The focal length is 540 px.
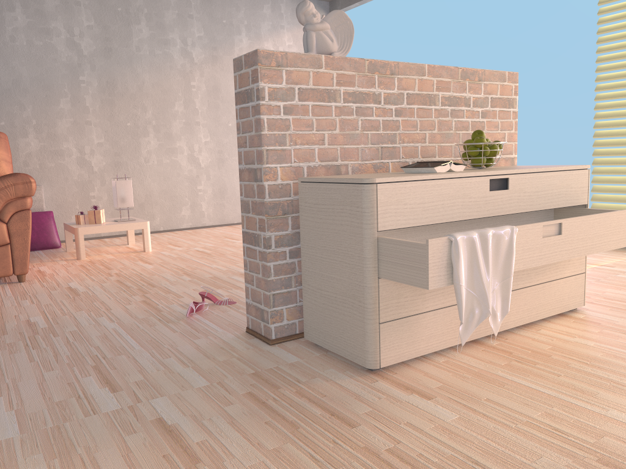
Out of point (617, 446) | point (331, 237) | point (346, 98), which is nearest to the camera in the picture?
point (617, 446)

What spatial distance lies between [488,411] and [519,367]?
0.34m

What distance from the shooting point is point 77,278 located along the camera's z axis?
3.32 m

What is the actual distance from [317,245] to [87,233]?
2717mm

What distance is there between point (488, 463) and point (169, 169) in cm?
476

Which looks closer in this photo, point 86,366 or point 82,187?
point 86,366

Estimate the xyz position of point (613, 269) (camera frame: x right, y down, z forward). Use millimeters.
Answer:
(1694, 198, 3056)

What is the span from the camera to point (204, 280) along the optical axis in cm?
314

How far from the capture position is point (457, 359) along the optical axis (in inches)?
70.8

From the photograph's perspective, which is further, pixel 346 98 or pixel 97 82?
pixel 97 82

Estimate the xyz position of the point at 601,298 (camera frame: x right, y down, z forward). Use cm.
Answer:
(131, 29, 246)

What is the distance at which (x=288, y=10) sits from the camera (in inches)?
235

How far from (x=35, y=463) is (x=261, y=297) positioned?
0.94 m

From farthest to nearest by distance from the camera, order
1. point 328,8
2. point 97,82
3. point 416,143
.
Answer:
point 328,8 → point 97,82 → point 416,143

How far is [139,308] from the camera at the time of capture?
258cm

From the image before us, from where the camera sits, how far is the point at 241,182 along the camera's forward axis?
207cm

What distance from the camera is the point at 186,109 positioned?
5.46 metres

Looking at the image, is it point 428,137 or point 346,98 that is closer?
point 346,98

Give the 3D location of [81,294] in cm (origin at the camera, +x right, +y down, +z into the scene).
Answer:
(-124, 32, 290)

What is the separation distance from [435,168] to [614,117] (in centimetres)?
255

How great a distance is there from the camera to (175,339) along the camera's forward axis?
2.10 metres

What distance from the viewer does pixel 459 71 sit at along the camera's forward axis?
7.86 ft

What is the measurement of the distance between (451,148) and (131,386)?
5.36ft
